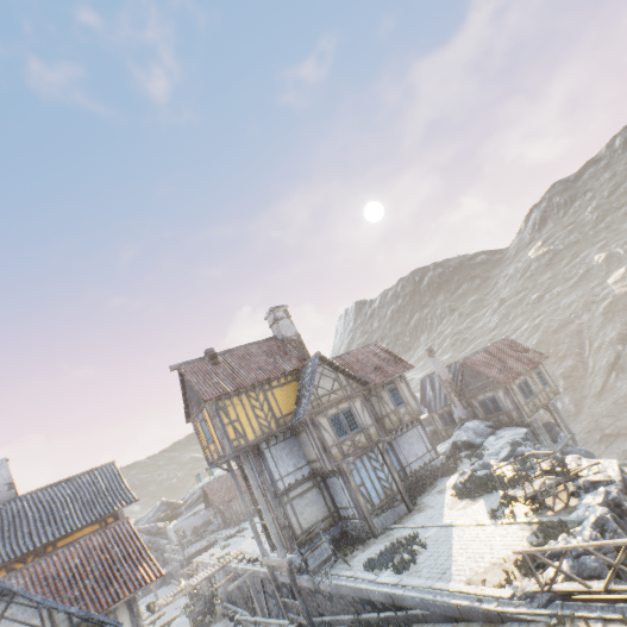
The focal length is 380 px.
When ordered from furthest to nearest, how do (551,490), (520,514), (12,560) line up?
(12,560) → (520,514) → (551,490)

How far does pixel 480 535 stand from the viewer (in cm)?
1385

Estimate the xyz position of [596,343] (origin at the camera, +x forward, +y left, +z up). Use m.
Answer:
(52.71, -40.05, -4.45)

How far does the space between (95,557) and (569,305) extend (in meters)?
76.5

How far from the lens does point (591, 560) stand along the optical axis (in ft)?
31.2

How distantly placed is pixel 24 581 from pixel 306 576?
11888 millimetres

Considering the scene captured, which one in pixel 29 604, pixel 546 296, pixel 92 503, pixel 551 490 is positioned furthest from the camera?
pixel 546 296

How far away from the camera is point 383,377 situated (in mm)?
24795

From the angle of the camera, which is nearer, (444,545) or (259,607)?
(444,545)

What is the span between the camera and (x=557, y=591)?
8.65m

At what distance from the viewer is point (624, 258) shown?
68617 millimetres

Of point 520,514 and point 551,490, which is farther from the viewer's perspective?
point 520,514

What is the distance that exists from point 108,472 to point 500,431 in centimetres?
2695

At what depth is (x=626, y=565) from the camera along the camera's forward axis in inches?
392

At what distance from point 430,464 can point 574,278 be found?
71.4 meters

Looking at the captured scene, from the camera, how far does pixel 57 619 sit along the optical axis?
1130 centimetres

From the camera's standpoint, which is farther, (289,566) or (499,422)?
(499,422)

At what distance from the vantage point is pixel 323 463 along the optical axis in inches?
796

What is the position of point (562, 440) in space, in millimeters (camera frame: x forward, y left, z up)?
(29223, -19699, -10209)

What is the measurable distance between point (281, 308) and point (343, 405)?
8478 millimetres

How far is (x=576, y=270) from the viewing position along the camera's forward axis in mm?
78869

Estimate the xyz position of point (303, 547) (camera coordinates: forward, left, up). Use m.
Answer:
(19.41, 0.49, -12.37)

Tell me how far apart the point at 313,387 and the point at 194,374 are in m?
6.93
